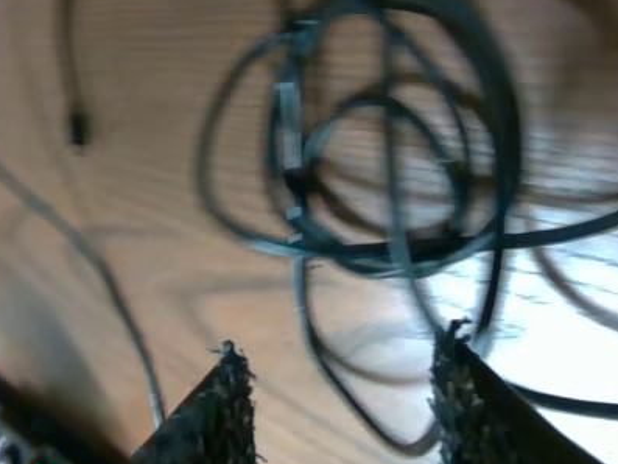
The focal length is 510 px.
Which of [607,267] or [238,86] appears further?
[238,86]

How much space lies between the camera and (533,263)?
0.160 metres

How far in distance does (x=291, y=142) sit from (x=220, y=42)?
0.180 feet

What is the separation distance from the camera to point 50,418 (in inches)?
17.53

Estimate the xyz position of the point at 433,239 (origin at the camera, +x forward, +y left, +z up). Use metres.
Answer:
(0.179, -0.044, -0.002)

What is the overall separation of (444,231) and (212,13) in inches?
5.25

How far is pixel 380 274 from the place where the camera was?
7.75 inches

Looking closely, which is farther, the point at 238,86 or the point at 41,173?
the point at 41,173

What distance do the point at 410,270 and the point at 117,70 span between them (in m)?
0.184

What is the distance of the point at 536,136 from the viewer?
0.149 metres

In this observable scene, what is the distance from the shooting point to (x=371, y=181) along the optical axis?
7.39 inches

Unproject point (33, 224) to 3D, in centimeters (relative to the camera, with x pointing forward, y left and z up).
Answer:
(36.7, 19.7, 0.5)

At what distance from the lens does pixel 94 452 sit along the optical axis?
40.8 cm

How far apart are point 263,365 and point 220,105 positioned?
0.127 metres

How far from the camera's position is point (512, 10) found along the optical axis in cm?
14.3

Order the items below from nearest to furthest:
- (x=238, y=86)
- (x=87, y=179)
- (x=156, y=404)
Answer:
(x=238, y=86)
(x=87, y=179)
(x=156, y=404)

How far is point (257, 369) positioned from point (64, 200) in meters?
0.175

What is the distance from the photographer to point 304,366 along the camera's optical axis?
237mm

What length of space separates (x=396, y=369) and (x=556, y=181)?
0.323ft

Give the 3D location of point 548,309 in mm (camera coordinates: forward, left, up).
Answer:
(161, -77, -25)

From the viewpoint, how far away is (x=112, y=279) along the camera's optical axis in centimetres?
31.9

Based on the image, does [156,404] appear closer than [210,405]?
No

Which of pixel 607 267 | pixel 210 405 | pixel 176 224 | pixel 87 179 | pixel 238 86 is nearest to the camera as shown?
pixel 210 405
